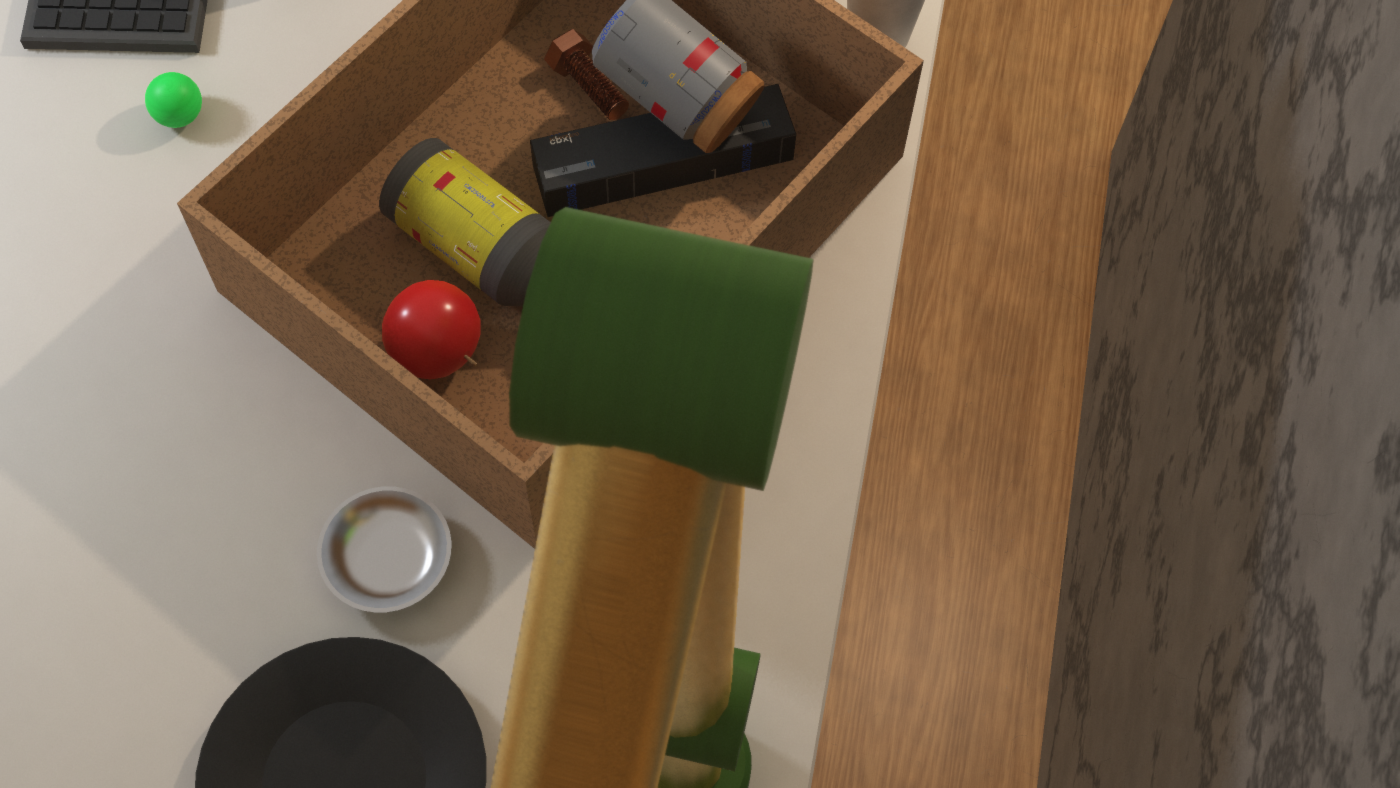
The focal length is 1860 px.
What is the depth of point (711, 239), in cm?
51.0
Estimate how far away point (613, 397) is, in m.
0.487
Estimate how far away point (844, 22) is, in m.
1.263
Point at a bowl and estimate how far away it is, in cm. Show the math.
Position in the image: (384, 549)
Edges: (317, 549), (450, 549)
Size in the image = 450 - 317 = 133 px
Actual size ~ 8.6 cm
Distance from the camera = focal length * actual size / size in the image = 1860 * 8.6 / 133 = 120.3 cm
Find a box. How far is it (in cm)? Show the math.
Position in the image: (654, 156)
Edges: (537, 178), (791, 120)
Size in the image = sqrt((791 - 537)**2 + (178 - 120)**2) = 261 px
Actual size ~ 18.6 cm
Distance from the camera = focal length * actual size / size in the image = 1860 * 18.6 / 261 = 132.6 cm
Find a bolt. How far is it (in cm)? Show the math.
Position in the image: (581, 69)
Edges: (554, 39), (626, 110)
Size in the image = sqrt((626 - 554)**2 + (110 - 39)**2) = 101 px
Actual size ~ 7.6 cm
Distance from the camera = focal length * actual size / size in the image = 1860 * 7.6 / 101 = 140.0 cm
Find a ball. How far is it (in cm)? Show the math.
Position in the image: (173, 99)
Edges: (145, 100), (201, 100)
Size in the image = 201 - 145 = 56 px
Actual size ~ 3.9 cm
Distance from the camera = focal length * actual size / size in the image = 1860 * 3.9 / 56 = 129.5 cm
